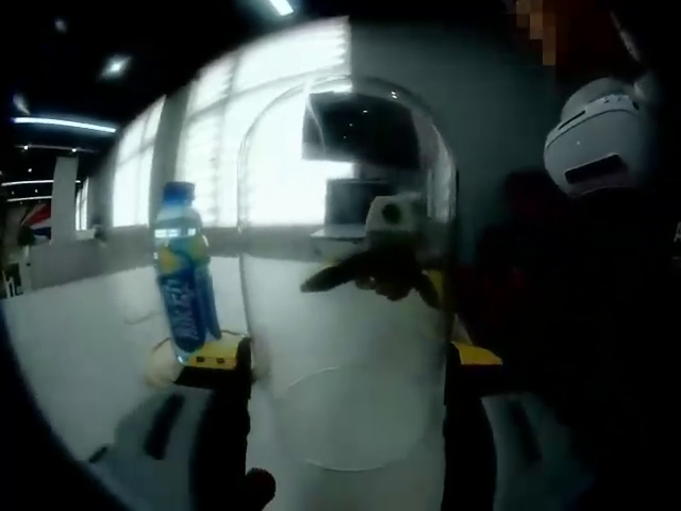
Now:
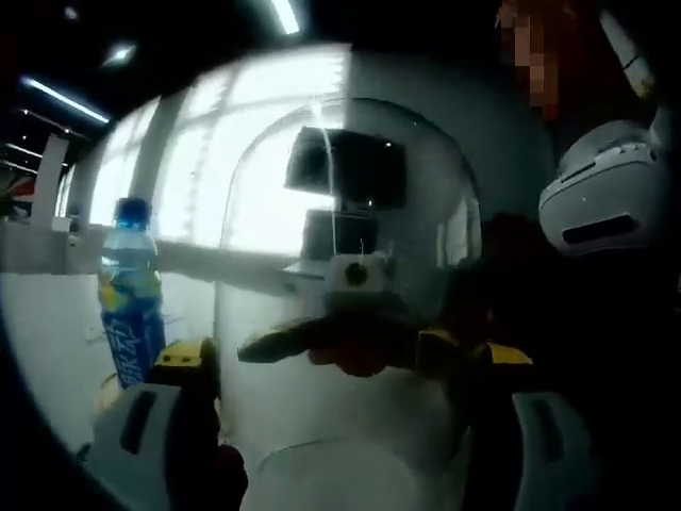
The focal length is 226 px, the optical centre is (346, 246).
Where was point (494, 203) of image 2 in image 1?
[507, 163]
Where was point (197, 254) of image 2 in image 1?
[225, 236]
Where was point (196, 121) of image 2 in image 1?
[206, 111]
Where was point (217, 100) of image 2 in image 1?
[225, 87]
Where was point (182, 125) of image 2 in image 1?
[193, 117]
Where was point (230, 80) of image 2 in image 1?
[234, 66]
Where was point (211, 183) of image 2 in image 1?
[230, 166]
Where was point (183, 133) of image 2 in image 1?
[195, 124]
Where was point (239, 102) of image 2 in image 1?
[248, 86]
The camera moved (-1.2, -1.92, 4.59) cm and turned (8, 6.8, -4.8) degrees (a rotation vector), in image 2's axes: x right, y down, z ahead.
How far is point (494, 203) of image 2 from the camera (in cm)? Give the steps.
In image 1: (507, 163)
Lens distortion: too large to triangulate
Estimated depth ≈ 114.5 cm
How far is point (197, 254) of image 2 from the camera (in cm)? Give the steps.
In image 1: (225, 236)
Lens distortion: too large to triangulate
Estimated depth ≈ 148.2 cm
